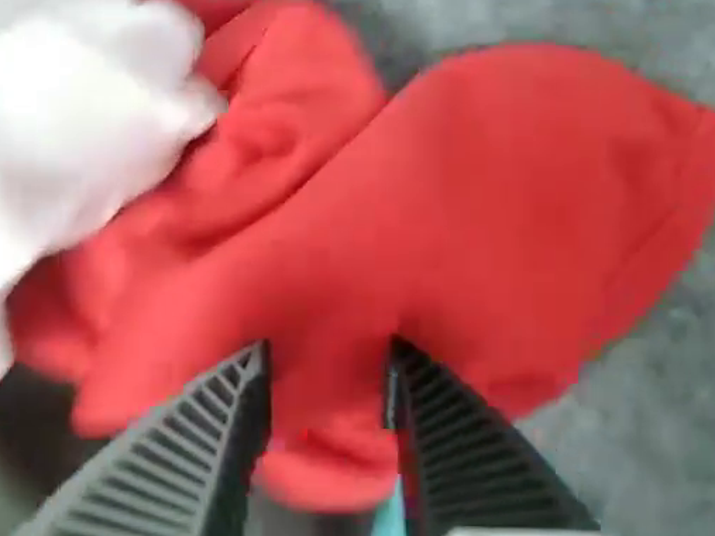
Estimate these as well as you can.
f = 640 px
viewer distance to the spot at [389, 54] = 214 millimetres
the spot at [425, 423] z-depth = 106 millimetres
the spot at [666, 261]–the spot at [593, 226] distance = 32 millimetres
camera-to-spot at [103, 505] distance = 83 millimetres
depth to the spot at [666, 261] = 201 millimetres
